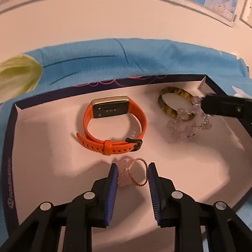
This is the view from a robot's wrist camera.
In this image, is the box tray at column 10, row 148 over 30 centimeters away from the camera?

no

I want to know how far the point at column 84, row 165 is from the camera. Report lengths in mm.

Close to 130 millimeters.

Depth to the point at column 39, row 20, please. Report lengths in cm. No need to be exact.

I'd say 16 centimeters.

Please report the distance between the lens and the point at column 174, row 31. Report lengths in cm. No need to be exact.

About 26 centimeters.

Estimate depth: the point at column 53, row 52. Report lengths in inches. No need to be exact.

Maybe 8 inches.

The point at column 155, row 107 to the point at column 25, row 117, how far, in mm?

I get 165 millimeters.

